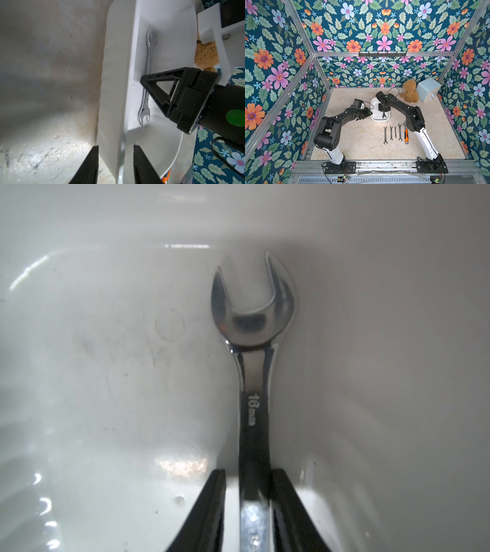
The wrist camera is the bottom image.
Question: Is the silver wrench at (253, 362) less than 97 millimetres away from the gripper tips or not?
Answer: Yes

